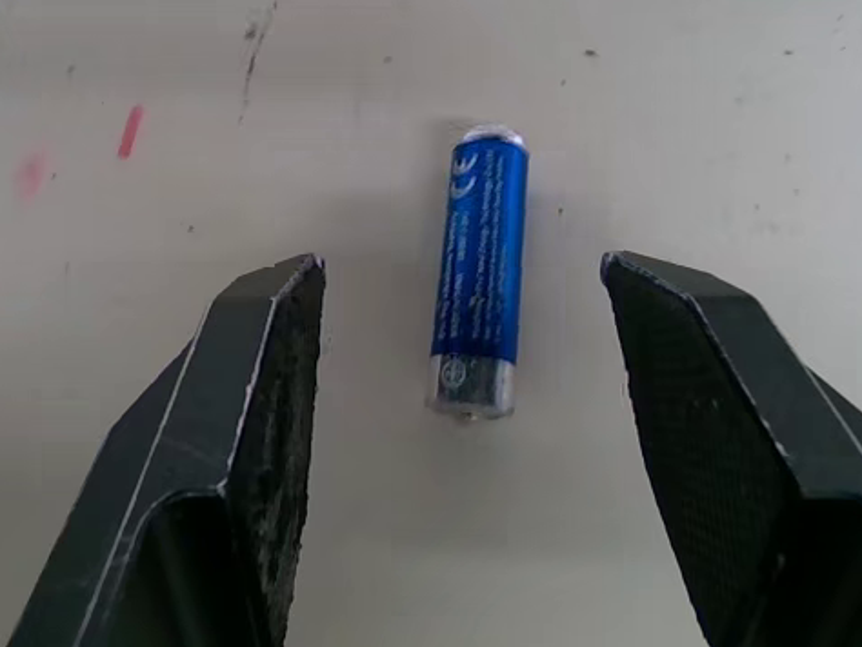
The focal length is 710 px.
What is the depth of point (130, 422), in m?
0.062
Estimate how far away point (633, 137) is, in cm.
13.8
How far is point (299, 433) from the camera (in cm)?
7.8
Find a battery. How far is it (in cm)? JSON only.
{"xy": [479, 269], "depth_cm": 11.7}
